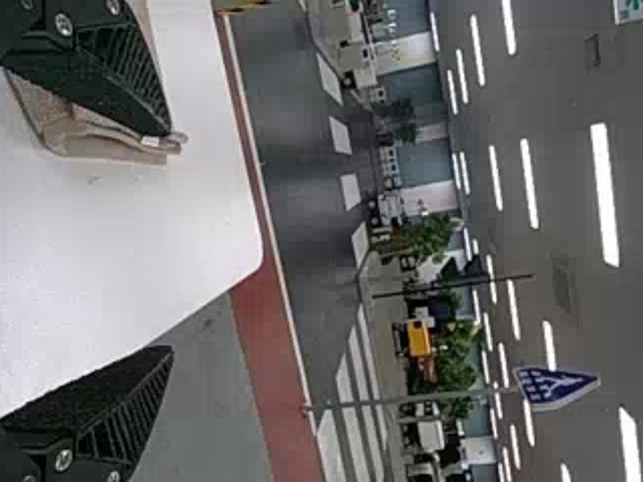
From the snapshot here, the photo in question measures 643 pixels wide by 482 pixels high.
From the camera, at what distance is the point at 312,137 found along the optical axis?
5288 mm

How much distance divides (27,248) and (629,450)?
5.20 metres

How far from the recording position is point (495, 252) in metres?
9.81

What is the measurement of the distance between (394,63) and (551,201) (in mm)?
8117

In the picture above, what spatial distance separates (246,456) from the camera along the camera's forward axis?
243.3 cm

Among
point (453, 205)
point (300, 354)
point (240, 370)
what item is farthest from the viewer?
point (453, 205)

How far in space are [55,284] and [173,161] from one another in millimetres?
203

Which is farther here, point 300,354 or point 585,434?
point 585,434

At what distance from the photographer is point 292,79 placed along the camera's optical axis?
4.78m

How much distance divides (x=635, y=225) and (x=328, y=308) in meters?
2.90

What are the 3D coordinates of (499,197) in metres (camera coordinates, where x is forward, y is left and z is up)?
(8.173, -3.411, 0.825)

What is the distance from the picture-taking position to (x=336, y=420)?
4097 millimetres

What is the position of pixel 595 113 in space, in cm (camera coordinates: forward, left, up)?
(367.5, -240.5, 111.8)

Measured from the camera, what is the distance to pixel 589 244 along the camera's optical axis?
14.078 feet

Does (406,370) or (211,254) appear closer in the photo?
(211,254)

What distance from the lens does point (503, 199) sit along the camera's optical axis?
8.01 metres

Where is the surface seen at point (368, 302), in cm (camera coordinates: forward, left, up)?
(692.7, -76.3, -97.6)

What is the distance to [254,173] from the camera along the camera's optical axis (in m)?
3.19

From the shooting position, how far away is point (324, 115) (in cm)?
633.3

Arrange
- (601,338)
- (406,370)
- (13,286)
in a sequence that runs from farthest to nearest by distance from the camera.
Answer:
(406,370) → (601,338) → (13,286)

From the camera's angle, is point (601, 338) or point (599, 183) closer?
point (599, 183)

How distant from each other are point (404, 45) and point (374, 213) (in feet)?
17.61

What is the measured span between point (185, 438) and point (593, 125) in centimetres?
392.5
